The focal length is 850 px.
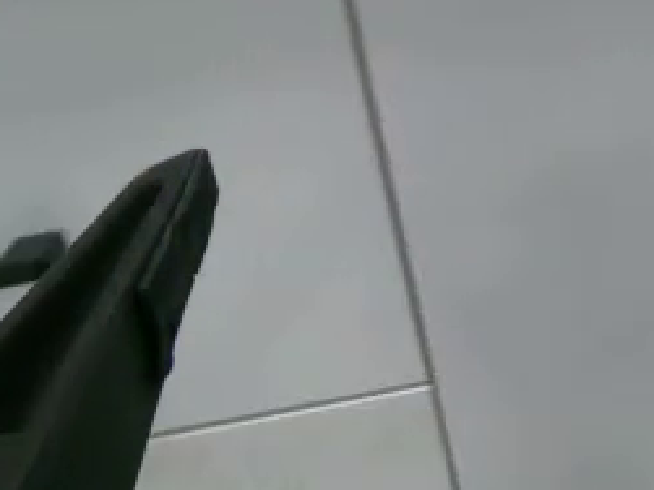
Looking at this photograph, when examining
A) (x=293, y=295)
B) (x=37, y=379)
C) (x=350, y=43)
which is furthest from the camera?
(x=293, y=295)

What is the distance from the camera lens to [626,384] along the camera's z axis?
40.6cm

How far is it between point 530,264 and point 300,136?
0.115m

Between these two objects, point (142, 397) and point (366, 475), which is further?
point (366, 475)

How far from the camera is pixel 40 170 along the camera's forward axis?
0.368 m

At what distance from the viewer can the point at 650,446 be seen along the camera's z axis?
42.4 centimetres

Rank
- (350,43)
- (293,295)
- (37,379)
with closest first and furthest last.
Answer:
(37,379)
(350,43)
(293,295)

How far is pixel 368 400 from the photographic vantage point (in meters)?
0.413

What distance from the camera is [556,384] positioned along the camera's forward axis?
406mm

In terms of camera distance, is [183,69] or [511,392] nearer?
[183,69]

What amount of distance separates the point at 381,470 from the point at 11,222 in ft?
0.666

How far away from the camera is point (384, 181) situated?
1.184 ft

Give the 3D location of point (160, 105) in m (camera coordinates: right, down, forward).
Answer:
(-0.062, -0.054, 0.350)

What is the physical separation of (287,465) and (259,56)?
0.203 meters

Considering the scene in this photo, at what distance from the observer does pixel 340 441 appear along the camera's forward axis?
42.6cm

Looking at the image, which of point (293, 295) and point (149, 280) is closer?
point (149, 280)

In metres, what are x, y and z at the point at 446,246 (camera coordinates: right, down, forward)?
(0.053, 0.001, 0.372)

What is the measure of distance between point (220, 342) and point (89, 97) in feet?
0.394

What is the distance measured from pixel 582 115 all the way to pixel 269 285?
0.153m

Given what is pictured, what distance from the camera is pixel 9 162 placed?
36.7cm

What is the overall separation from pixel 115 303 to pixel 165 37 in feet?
0.828

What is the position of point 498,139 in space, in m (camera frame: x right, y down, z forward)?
(0.071, -0.043, 0.347)

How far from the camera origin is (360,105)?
344mm
